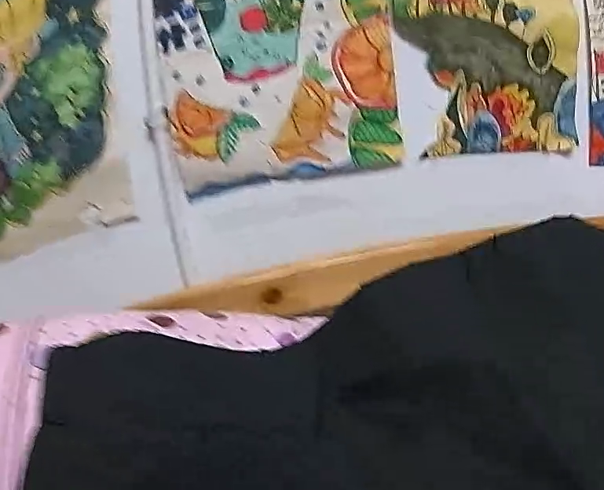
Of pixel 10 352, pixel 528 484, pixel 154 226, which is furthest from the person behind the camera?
pixel 154 226

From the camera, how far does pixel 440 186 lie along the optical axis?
589mm

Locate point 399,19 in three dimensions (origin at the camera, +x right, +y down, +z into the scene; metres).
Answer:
(0.096, -0.275, 0.527)

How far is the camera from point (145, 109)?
0.52m

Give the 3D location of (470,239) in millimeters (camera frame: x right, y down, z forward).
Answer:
(194, -10, 546)

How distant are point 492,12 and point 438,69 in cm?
10.8

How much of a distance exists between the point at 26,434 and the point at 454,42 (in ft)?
1.87

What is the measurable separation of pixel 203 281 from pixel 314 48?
301 mm

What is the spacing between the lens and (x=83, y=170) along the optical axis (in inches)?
20.77

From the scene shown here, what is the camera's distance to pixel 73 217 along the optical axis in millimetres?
540

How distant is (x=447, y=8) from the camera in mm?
524

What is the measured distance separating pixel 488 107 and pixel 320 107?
211 mm

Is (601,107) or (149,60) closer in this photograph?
(149,60)

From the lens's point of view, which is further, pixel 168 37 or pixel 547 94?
pixel 547 94

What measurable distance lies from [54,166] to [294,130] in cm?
28.4

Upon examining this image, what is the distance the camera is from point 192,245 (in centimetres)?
57.2

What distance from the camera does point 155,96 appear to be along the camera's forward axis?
52.0cm

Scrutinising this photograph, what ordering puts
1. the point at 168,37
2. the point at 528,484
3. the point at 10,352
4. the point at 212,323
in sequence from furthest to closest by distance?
1. the point at 168,37
2. the point at 212,323
3. the point at 10,352
4. the point at 528,484

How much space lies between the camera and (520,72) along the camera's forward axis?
0.56 metres

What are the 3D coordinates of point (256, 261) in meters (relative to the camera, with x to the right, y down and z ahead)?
(-0.055, 0.019, 0.587)

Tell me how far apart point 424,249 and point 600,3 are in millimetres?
452

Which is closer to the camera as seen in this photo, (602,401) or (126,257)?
(602,401)

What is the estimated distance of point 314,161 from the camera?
56.4 cm
